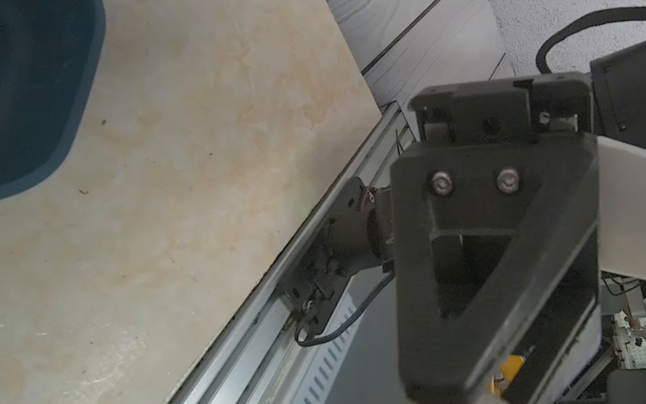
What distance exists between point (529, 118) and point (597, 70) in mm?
76

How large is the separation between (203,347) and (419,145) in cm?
29.6

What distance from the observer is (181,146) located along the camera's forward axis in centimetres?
40.7

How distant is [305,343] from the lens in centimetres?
45.2

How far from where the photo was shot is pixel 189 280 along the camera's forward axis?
38.8 centimetres

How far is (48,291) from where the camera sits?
31.9 centimetres

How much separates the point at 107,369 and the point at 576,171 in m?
0.322

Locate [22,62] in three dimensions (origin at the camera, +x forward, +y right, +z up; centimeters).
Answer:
(32.3, -17.5, 8.2)

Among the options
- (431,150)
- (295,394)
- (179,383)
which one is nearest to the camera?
(431,150)

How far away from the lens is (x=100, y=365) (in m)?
0.331

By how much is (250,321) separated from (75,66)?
23.0 cm

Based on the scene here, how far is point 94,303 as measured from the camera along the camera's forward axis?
0.335 metres

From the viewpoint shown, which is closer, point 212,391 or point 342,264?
point 212,391

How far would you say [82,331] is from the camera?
328mm

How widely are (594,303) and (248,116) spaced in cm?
39.6

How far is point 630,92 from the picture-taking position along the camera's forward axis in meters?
0.159

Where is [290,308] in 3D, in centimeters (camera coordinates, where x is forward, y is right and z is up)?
(45.9, -2.6, -9.9)

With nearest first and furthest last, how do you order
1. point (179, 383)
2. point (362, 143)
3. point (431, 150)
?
point (431, 150), point (179, 383), point (362, 143)

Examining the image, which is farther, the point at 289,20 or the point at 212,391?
the point at 289,20

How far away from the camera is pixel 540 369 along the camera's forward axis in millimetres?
112

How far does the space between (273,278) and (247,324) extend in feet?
0.160

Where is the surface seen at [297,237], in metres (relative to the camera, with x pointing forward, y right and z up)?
(0.492, -0.021, -0.036)

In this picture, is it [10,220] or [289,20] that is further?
[289,20]
